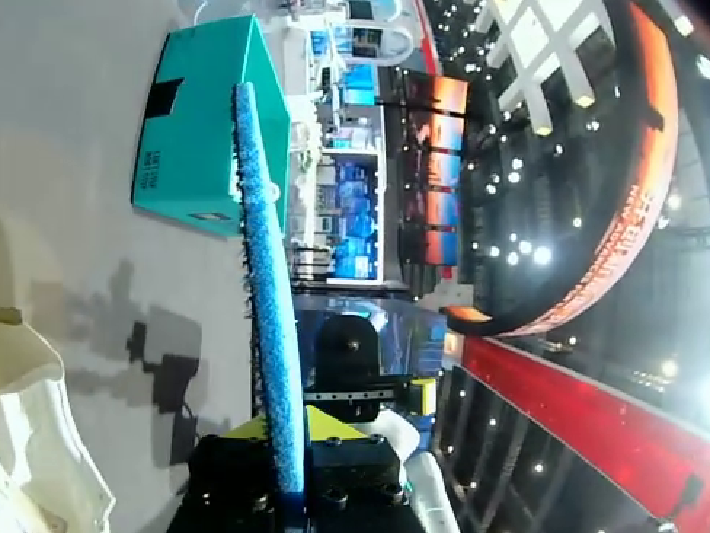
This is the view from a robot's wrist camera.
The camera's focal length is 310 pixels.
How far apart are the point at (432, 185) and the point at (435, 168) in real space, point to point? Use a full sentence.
The estimated distance from the point at (435, 168) to the point at (432, 185) is 0.45m.

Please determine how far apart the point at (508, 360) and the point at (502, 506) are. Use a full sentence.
The estimated distance from the point at (502, 506) to the point at (508, 360) is 3.31m.

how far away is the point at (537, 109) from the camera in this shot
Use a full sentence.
The image puts the point at (537, 109) at a depth of 4.14m.

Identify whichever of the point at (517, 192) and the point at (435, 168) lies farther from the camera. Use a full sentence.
Looking at the point at (517, 192) and the point at (435, 168), the one further back is the point at (435, 168).

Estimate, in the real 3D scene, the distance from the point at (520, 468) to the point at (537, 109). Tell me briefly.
Straight-line distance, the point at (520, 468) to the point at (537, 109): 6.54m.

